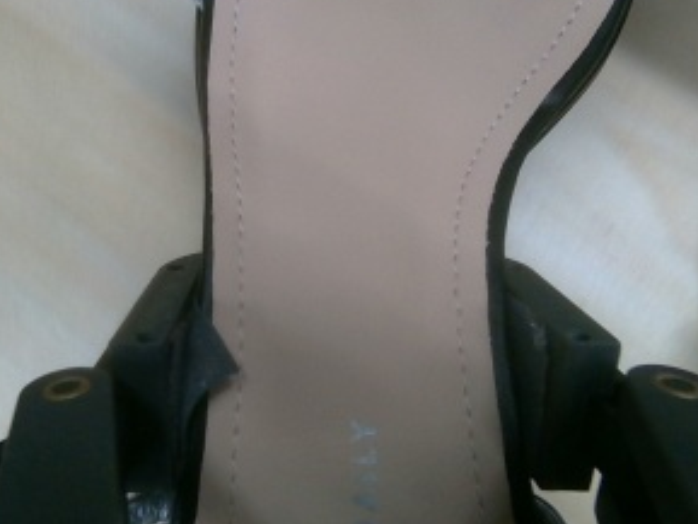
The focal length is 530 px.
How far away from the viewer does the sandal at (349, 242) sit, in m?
0.086

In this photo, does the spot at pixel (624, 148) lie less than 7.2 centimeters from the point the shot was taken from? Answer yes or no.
no

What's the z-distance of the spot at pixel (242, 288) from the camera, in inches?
3.3

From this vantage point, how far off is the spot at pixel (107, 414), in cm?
5.9

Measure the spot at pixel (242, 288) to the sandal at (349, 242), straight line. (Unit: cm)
1.9

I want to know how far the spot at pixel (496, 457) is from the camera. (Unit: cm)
8.2

